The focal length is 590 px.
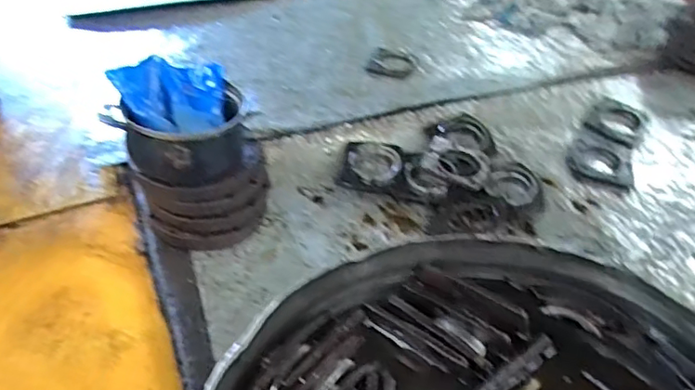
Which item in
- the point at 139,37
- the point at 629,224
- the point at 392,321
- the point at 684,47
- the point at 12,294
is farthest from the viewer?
the point at 139,37

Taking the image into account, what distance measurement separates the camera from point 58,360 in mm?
1060

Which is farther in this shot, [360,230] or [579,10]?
[579,10]

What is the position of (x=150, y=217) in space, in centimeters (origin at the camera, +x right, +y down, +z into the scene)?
(-40.8, 4.7, 122.5)

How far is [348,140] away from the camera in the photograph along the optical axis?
1.447 m

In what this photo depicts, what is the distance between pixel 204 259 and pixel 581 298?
742 millimetres

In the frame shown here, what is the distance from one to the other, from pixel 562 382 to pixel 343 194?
789mm

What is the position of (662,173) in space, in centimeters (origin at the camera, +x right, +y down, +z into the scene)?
(77.9, -5.4, 145.9)

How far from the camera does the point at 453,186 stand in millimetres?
1346

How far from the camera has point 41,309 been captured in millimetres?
1144

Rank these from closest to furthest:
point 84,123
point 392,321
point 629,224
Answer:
point 392,321
point 629,224
point 84,123

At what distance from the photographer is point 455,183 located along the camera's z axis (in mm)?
1345

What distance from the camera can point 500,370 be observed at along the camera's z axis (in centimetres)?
62.5

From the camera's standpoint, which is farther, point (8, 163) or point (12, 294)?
point (8, 163)

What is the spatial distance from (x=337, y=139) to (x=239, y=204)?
375 mm

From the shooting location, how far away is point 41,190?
137.2 cm

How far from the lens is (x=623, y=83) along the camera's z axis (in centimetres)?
170.0

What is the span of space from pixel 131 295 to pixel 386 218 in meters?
0.557

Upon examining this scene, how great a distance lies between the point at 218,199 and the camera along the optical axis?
1137mm

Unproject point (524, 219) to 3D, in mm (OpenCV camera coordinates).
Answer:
(391, 54, 1304)

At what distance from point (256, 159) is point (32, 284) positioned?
0.518 meters

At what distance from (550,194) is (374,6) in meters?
1.025
